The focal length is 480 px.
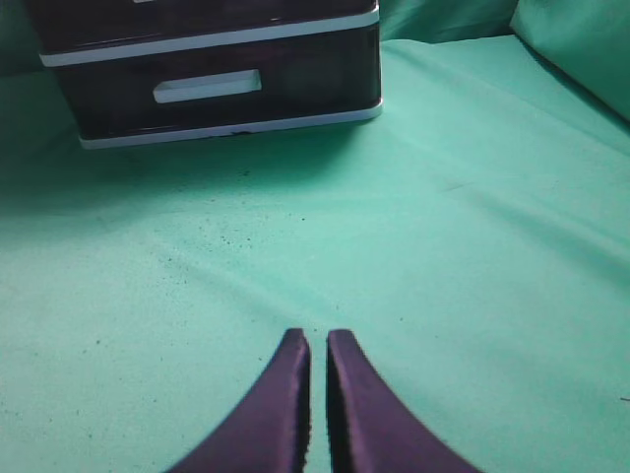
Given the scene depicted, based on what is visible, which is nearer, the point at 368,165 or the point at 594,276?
the point at 594,276

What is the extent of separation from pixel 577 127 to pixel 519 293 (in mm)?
211

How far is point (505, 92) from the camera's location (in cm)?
49.2

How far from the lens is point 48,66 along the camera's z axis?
1.573 ft

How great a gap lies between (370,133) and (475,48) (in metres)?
0.23

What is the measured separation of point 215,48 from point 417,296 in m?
0.31

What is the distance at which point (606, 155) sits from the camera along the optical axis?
381mm

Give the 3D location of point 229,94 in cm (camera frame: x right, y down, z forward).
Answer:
(-8.7, -12.4, 48.3)

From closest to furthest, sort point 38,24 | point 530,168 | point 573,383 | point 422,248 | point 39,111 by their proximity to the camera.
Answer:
point 573,383
point 422,248
point 530,168
point 38,24
point 39,111

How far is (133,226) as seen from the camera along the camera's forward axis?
39.7 cm

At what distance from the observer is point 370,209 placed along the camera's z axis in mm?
369

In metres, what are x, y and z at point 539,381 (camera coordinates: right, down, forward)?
(0.109, 0.080, 0.238)

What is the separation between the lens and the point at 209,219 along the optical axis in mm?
389

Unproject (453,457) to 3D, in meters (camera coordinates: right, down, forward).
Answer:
(0.019, 0.034, 0.068)

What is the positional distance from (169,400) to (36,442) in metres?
0.07

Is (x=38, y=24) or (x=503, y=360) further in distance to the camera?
(x=38, y=24)

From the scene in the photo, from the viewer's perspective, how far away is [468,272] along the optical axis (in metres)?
0.30

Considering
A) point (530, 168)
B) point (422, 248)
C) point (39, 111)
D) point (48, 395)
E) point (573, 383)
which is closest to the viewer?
point (573, 383)

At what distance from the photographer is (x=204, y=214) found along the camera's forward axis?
1.297 feet

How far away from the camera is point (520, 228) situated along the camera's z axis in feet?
1.08

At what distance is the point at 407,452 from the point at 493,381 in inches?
7.65

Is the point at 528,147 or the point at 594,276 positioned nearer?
the point at 594,276

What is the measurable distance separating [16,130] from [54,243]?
291mm
